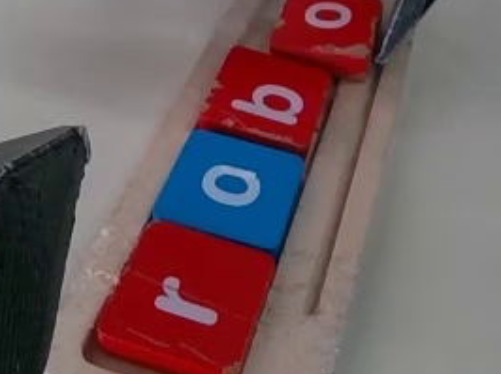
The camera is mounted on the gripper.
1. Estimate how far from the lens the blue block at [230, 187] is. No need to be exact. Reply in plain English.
The depth is 7 inches.
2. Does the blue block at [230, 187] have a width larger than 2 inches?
No
